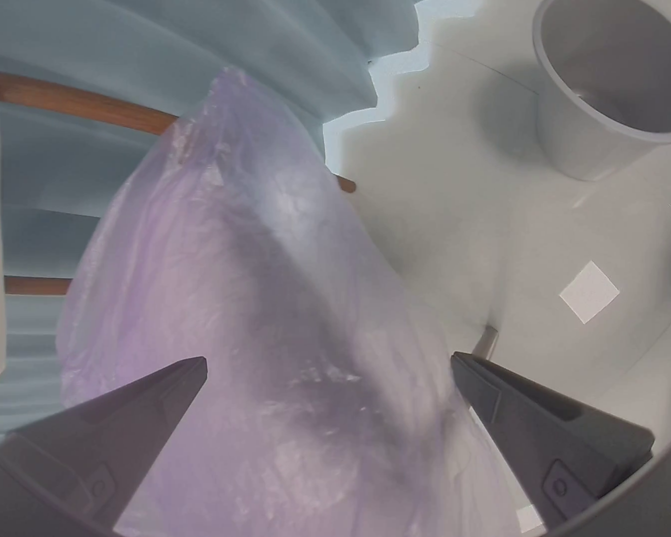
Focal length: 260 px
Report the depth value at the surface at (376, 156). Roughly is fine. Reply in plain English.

The depth of the surface at (376, 156) is 0.56 m.

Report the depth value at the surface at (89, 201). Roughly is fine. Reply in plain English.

The depth of the surface at (89, 201) is 0.29 m.

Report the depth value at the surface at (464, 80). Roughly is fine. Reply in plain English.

The depth of the surface at (464, 80) is 0.44 m.

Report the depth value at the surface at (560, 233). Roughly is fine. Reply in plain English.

The depth of the surface at (560, 233) is 0.36 m.

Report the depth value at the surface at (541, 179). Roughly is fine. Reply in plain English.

The depth of the surface at (541, 179) is 0.38 m.

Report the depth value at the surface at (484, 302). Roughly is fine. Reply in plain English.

The depth of the surface at (484, 302) is 0.44 m.

